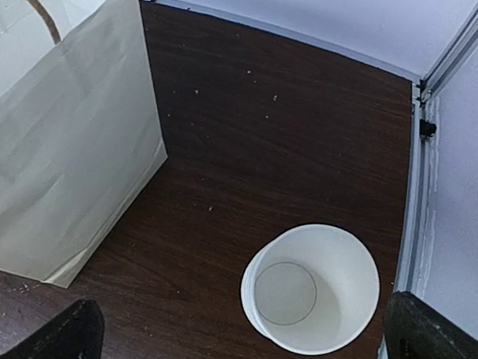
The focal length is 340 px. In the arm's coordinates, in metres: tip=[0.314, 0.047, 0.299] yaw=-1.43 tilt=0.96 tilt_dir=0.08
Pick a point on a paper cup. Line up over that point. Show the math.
Paper cup: pixel (309, 285)
Where the gripper would land: (220, 322)
Error right in the picture ≈ 0.082 m
Error up in the picture ≈ 0.034 m
Picture right, in the arm's axes = (cos(yaw), sin(yaw)) = (cos(-1.43), sin(-1.43)) = (0.140, -0.990)
Picture up, in the arm's axes = (-sin(yaw), cos(yaw)) = (0.990, 0.140)
Move = error right × picture right + error up × picture up = 0.082 × (0.140, -0.990) + 0.034 × (0.990, 0.140) = (0.045, -0.076) m
New position = tip + move = (0.314, 0.047) + (0.045, -0.076) = (0.359, -0.029) m
Length of the move = √(0.045² + (-0.076)²) = 0.088 m
Lined up before the move (within 0.02 m)? 0.088 ≥ 0.02, so no
